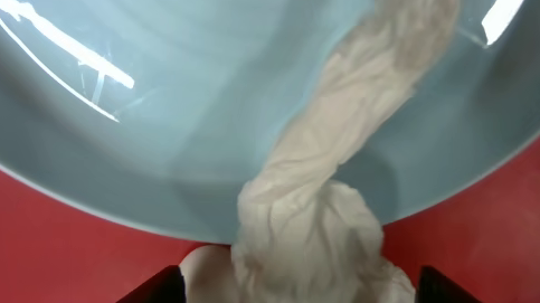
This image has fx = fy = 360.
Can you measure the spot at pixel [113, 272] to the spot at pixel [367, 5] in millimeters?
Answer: roughly 106 mm
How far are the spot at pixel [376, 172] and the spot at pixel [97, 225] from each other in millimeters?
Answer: roughly 82 mm
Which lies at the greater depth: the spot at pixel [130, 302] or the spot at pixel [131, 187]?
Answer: the spot at pixel [131, 187]
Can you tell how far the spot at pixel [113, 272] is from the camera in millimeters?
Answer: roughly 114 mm
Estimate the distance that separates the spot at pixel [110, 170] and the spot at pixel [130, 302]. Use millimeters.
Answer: roughly 38 mm
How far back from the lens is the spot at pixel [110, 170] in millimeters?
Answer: roughly 99 mm
